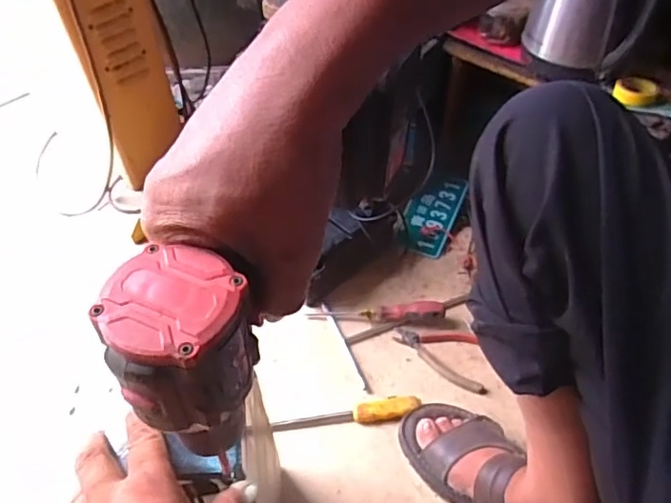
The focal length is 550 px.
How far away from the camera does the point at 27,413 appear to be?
0.816 meters

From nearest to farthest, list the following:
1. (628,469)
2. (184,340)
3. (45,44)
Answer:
(184,340), (628,469), (45,44)

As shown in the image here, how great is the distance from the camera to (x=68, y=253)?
3.418ft

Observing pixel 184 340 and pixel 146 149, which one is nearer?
pixel 184 340

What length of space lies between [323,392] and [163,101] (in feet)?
1.959

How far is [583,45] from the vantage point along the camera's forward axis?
31.76 inches

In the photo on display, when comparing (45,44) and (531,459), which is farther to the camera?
(45,44)

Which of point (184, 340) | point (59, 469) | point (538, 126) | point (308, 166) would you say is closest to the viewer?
point (184, 340)

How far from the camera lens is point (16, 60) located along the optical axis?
1372 mm

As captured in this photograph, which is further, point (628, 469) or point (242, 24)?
point (242, 24)

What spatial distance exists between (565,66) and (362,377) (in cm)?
56.6

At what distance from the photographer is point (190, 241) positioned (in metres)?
0.244

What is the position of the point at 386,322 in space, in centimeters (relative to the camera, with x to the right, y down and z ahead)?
(8.2, 11.4, 88.8)

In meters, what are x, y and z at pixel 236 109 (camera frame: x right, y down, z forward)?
(-0.041, -0.060, 0.231)

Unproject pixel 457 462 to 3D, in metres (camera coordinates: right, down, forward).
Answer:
(0.150, 0.260, 0.681)

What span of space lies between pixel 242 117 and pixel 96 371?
2.472 ft

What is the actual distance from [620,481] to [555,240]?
0.592 feet

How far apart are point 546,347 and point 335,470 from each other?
395 millimetres

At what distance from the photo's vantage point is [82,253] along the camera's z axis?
103.5 centimetres

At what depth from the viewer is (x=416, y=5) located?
0.795 ft

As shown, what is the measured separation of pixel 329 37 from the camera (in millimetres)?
218

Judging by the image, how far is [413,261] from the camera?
3.260 feet

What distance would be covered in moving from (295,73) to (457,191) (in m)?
0.891
